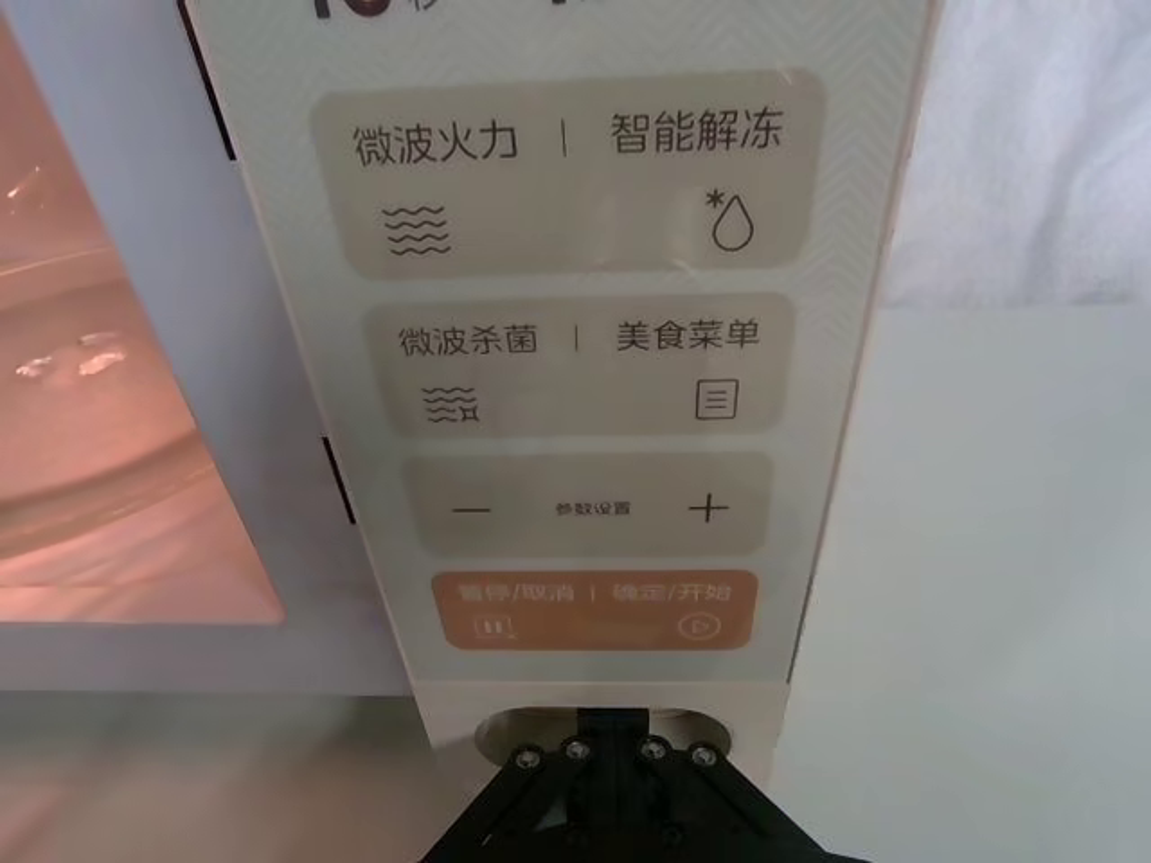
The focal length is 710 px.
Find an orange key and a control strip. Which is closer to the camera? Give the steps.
Orange key: pixel (594, 610), depth ≈ 13.2 cm
Control strip: pixel (576, 344), depth ≈ 9.8 cm
Comparison: 9.8 < 13.2
Closer to the camera: control strip
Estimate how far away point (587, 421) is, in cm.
10.5
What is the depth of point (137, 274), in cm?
9.5
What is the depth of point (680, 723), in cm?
16.3
